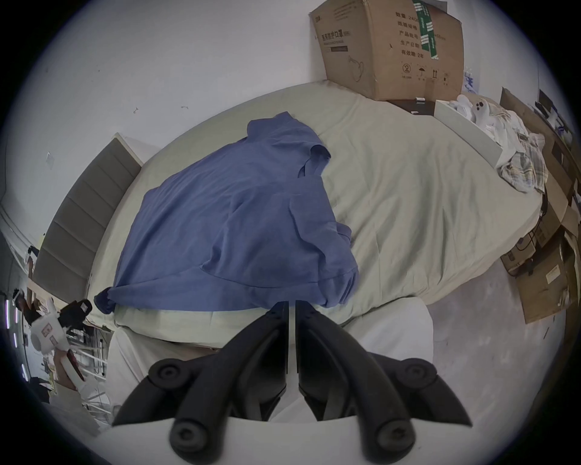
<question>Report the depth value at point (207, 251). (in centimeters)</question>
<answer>About 25.1 centimeters</answer>
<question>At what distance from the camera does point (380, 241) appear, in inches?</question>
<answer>About 8.1 inches</answer>
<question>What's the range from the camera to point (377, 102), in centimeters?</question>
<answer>About 44.2 centimeters</answer>
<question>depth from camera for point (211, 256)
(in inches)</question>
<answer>About 9.3 inches</answer>
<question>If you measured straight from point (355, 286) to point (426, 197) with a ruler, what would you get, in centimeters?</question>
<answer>About 19.4 centimeters</answer>
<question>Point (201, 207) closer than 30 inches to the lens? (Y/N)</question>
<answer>Y</answer>
